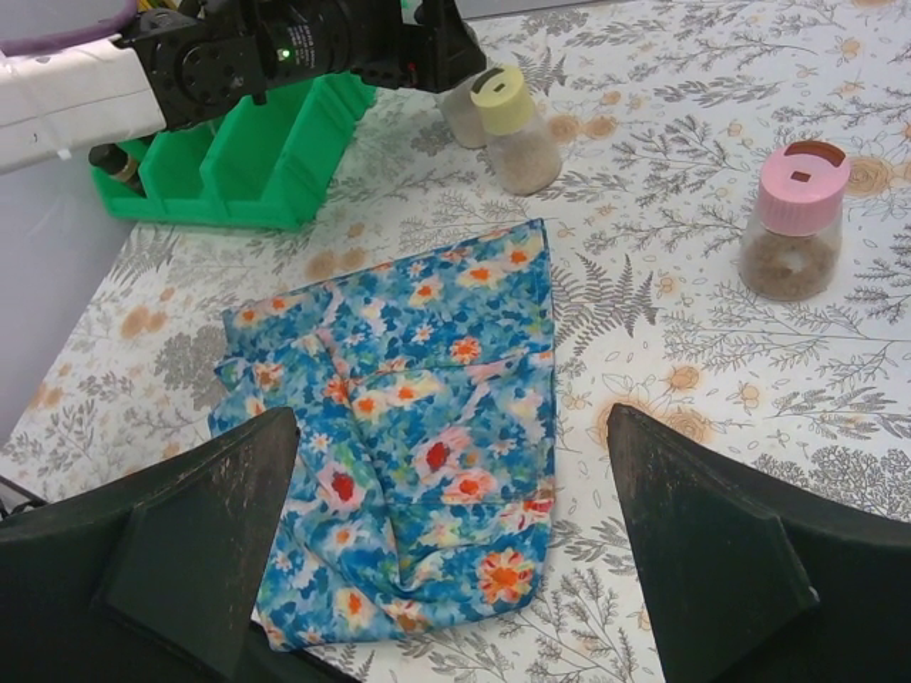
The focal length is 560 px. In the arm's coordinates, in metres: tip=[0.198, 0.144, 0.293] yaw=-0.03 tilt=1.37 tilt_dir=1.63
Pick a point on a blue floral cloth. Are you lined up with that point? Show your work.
Blue floral cloth: pixel (413, 363)
Going straight down, the gripper lands at: (615, 552)
Gap right in the picture ≈ -0.152 m
Gap up in the picture ≈ 0.163 m
Picture right, in the arm's axes = (cos(yaw), sin(yaw)) = (cos(-0.03), sin(-0.03)) = (1.000, -0.030)
Picture up, in the arm's axes = (-sin(yaw), cos(yaw)) = (0.030, 1.000)
Move = gap right × picture right + gap up × picture up = -0.152 × (1.000, -0.030) + 0.163 × (0.030, 1.000) = (-0.147, 0.168) m
New position = tip + move = (0.198, 0.144) + (-0.147, 0.168) = (0.051, 0.312) m
Distance to move = √((-0.147)² + 0.168²) = 0.223 m
Lined up (within 0.02 m)? 0.223 ≥ 0.02, so no
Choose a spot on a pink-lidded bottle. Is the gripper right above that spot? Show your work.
Pink-lidded bottle: pixel (792, 235)
Going straight down, the gripper lands at: (615, 552)
Gap right in the picture ≈ 0.142 m
Gap up in the picture ≈ 0.171 m
Picture right, in the arm's axes = (cos(yaw), sin(yaw)) = (cos(-0.03), sin(-0.03)) = (1.000, -0.030)
Picture up, in the arm's axes = (-sin(yaw), cos(yaw)) = (0.030, 1.000)
Move = gap right × picture right + gap up × picture up = 0.142 × (1.000, -0.030) + 0.171 × (0.030, 1.000) = (0.147, 0.167) m
New position = tip + move = (0.198, 0.144) + (0.147, 0.167) = (0.345, 0.311) m
Distance to move = √(0.147² + 0.167²) = 0.222 m
Lined up (within 0.02 m)? 0.222 ≥ 0.02, so no
